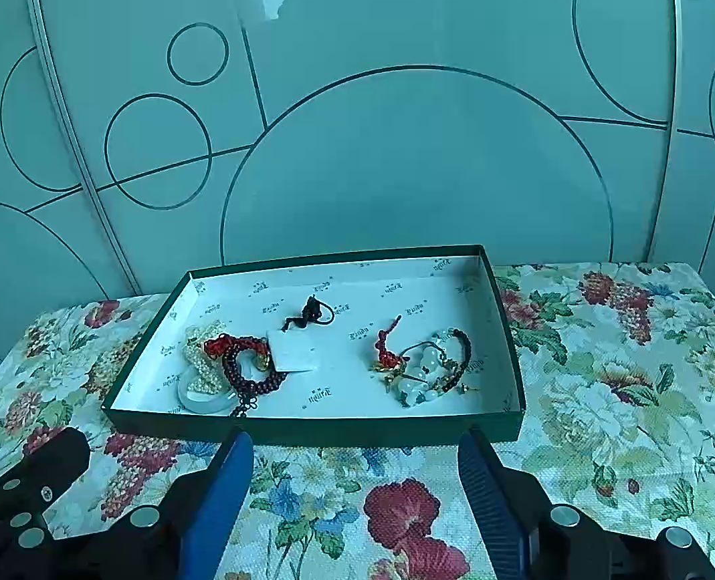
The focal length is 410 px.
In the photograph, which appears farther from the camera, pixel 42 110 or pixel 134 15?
pixel 42 110

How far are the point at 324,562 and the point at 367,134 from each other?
38.5cm

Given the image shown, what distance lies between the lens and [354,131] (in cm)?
41.1

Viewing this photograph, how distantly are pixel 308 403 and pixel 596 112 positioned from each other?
1.369 feet

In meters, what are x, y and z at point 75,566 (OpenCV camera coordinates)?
(-0.058, 0.054, 0.055)

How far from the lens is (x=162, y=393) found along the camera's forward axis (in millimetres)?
344

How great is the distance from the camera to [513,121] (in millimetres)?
387

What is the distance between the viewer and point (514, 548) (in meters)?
0.067

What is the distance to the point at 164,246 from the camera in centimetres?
50.7

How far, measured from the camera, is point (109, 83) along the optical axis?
14.82 inches

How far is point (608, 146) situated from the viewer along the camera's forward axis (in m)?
0.384

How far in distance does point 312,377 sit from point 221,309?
16.1 centimetres

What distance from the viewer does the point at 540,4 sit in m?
0.308

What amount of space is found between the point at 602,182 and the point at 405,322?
29.3 centimetres

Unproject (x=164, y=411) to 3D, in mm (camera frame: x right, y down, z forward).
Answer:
(-171, 104, 326)

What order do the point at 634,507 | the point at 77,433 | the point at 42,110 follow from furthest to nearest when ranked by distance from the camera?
the point at 42,110
the point at 634,507
the point at 77,433

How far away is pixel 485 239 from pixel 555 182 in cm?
10.9

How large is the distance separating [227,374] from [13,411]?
12.25 inches

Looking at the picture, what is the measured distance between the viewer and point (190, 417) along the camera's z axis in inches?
10.75

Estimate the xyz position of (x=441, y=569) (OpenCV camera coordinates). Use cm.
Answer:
(4.9, 15.9, 19.3)

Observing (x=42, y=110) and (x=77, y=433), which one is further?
(x=42, y=110)

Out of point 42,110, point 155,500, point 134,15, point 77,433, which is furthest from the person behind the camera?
point 42,110

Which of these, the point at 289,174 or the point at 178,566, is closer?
the point at 178,566
